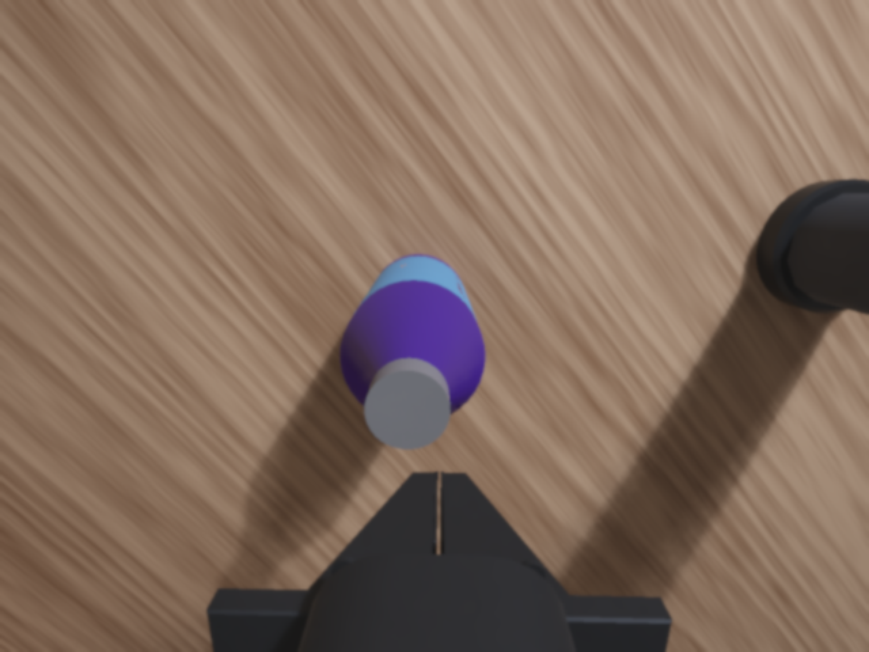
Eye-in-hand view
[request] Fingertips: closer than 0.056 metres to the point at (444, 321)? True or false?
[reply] False
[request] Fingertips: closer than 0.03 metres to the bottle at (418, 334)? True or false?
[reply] False
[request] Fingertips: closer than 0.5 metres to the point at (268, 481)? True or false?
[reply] True
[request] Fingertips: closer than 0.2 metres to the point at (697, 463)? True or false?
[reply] False
